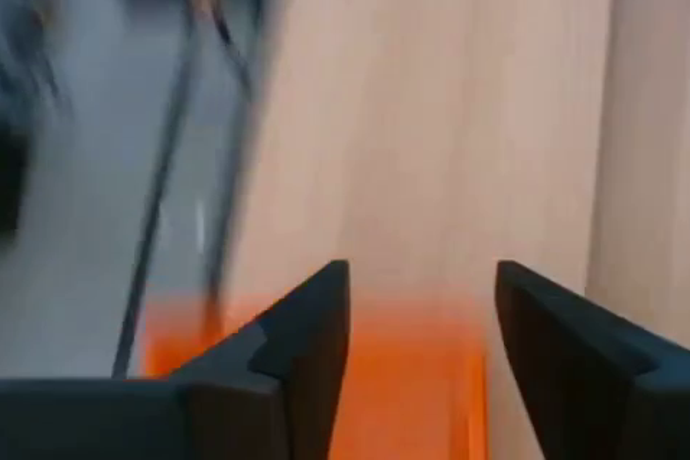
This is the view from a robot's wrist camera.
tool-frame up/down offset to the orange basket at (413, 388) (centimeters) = down 10.7
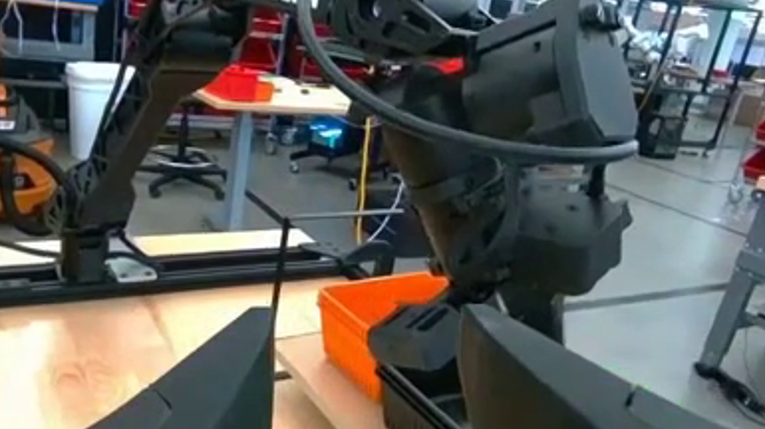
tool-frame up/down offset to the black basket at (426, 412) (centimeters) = down 24.0
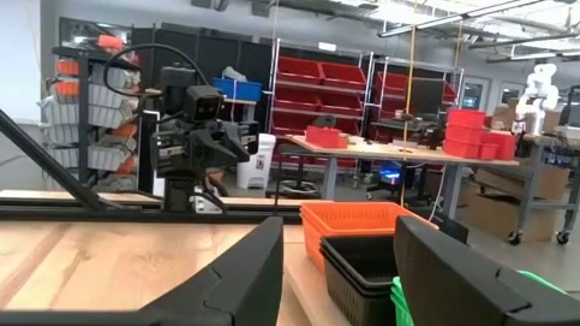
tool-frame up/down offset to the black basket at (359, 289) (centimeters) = down 16.5
